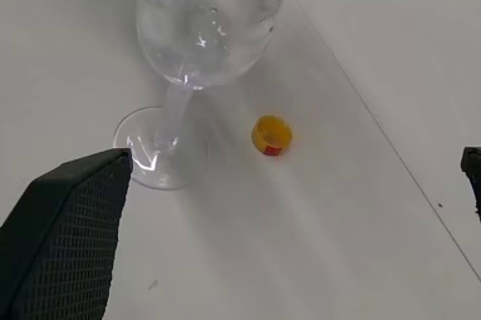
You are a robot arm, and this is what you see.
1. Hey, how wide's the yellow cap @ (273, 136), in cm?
It's about 3.0 cm across.
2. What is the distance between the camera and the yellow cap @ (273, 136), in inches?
14.5 in.
